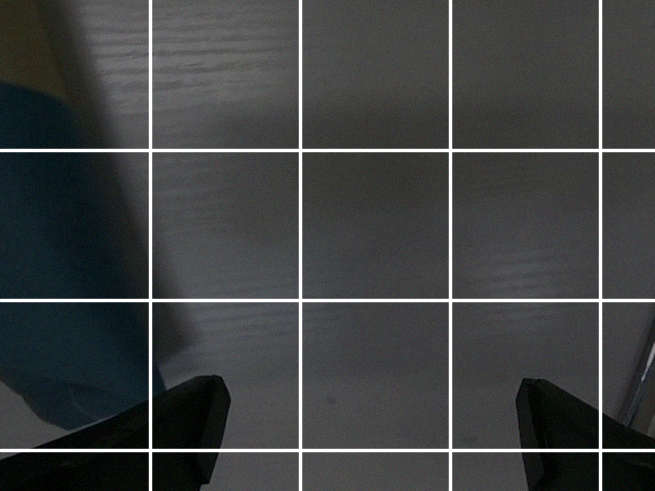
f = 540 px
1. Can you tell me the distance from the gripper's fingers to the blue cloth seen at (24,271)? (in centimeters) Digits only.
10.9
